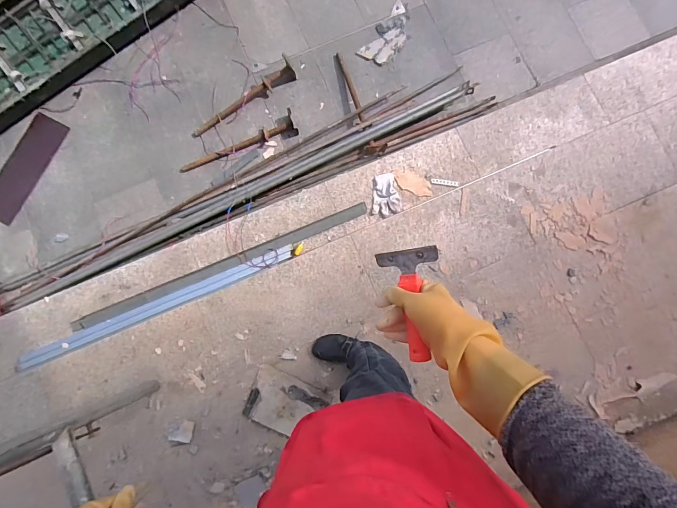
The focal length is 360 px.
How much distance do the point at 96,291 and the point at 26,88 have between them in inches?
41.14

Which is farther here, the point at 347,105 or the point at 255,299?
the point at 347,105

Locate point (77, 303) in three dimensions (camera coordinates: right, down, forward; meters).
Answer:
(-1.068, 0.203, 1.468)

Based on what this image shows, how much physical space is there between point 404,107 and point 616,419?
1451 millimetres

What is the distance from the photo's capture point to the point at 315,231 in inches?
58.23

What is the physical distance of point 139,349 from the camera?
4.226 feet

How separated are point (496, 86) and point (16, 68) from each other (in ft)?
7.350

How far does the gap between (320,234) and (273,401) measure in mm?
651

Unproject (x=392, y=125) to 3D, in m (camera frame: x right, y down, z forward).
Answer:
(0.242, -0.582, 1.624)

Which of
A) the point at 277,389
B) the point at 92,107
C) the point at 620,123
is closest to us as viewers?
the point at 277,389

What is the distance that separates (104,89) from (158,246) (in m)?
0.820

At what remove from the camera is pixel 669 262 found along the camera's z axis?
1.293 metres

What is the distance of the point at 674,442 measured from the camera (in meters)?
1.126

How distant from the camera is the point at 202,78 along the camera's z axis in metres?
1.743

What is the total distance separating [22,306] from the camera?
1.522 meters

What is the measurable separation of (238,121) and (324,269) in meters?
0.882

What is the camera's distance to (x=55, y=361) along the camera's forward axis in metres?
1.305

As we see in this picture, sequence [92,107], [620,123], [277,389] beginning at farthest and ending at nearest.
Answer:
[92,107], [620,123], [277,389]

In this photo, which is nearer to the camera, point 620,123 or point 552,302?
point 552,302

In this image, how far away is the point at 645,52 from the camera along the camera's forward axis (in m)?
1.584

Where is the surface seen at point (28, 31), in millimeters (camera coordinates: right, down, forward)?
(-1419, -1017, 1645)

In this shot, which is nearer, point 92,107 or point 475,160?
point 475,160

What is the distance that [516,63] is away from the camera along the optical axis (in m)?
1.745
